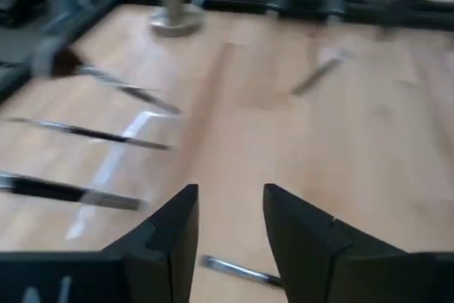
Input: Quick one, camera's view: which side of the makeup brush @ 59,62 is farther from the gripper, left or right?
Output: left
Input: If someone wrongly assumed the makeup brush @ 59,62 and the thin brush @ 78,130 were equally far from the camera, would they overestimate or underestimate how big the makeup brush @ 59,62 is compared with the thin brush @ 78,130?
Output: overestimate
Input: A list sorted from nearest to farthest from the camera puts the makeup brush @ 59,62 before the thin brush @ 78,130. Is that order wrong or correct?
Output: correct
